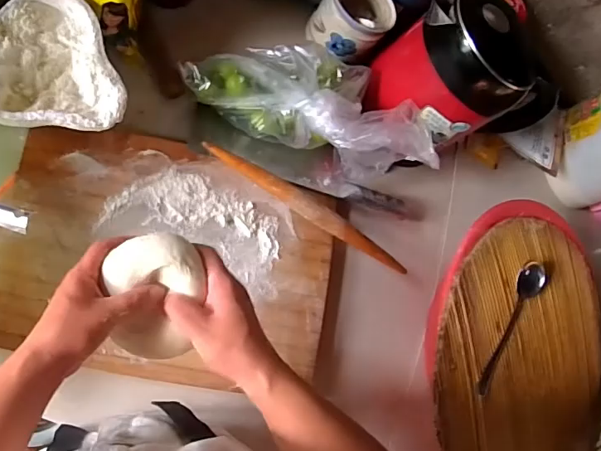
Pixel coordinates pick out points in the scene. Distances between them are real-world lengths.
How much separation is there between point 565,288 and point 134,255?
0.593 metres

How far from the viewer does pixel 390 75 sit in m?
0.639

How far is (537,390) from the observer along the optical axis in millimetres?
604

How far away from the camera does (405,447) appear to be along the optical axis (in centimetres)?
67.7

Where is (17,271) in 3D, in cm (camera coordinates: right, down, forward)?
(-31.4, 5.1, 50.3)

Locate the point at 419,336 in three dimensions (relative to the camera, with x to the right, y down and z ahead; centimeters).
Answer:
(17.4, 14.8, 69.3)

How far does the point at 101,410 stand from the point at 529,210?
61.2 centimetres

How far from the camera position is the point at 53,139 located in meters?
0.538

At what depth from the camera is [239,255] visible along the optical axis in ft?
1.962

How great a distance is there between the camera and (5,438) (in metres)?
0.290

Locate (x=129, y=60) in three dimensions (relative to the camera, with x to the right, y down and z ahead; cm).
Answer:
(-20.6, -21.3, 59.8)

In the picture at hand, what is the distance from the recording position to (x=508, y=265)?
2.016ft

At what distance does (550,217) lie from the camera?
68.6 cm

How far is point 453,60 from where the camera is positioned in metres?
0.557
